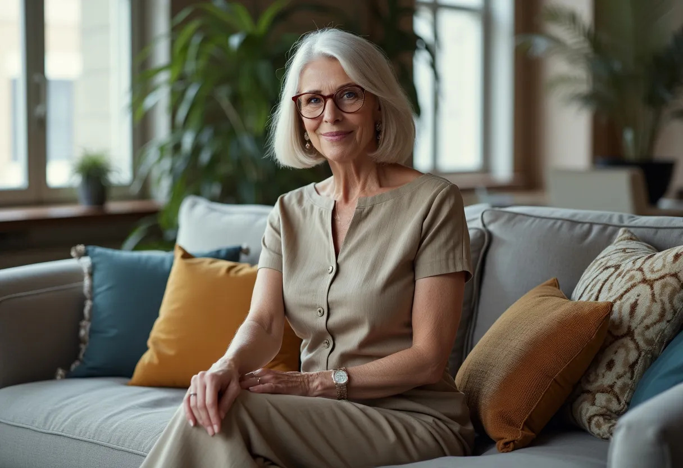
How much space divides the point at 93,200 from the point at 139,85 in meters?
0.62

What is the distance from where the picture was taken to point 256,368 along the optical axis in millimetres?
1779

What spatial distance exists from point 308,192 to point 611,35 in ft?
16.9

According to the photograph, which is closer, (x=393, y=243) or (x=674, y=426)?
(x=674, y=426)

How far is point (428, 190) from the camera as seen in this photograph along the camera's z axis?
5.77 feet

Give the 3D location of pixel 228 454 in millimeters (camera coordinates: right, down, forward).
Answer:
(-197, 384, 1448)

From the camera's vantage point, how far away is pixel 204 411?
4.84 feet

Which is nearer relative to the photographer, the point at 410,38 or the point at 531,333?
the point at 531,333

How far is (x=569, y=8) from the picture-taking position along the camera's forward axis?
21.5 feet

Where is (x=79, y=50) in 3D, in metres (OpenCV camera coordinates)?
(-1.28, -0.89, 4.05)

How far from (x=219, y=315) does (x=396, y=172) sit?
694mm

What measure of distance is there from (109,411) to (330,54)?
1.00m

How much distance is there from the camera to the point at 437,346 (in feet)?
5.39

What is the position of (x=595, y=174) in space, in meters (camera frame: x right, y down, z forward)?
(1.32, -0.31, 4.32)

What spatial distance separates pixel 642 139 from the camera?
6109mm

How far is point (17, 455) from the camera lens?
2061mm

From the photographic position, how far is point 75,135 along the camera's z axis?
13.4 ft

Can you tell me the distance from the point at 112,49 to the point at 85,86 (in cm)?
24

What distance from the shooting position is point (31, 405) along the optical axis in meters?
2.12

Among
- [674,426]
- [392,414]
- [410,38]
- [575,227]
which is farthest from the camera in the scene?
[410,38]

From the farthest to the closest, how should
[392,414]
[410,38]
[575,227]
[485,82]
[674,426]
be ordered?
[485,82] > [410,38] > [575,227] > [392,414] > [674,426]

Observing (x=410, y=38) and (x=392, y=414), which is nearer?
(x=392, y=414)

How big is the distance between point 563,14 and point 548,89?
58 centimetres
